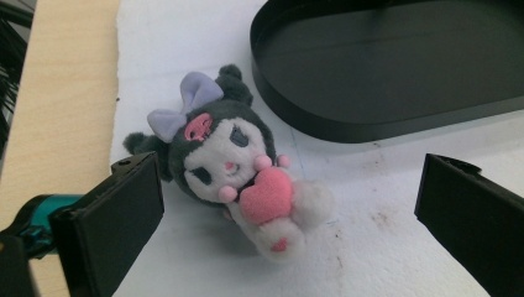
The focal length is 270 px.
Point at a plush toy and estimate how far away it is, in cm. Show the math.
Pixel: (211, 139)
Opposite edges: (183, 109), (324, 220)
Span in pixels = sqrt((324 - 183)^2 + (220 - 109)^2) = 179 px
True span: about 10.0 cm
Distance from the camera = focal length * true span / span in pixels = 270 * 10.0 / 179 = 15.1 cm
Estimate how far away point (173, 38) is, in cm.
24.5
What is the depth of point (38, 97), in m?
0.24
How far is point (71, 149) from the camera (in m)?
0.22
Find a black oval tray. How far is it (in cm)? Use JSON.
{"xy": [373, 71], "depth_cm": 23.1}
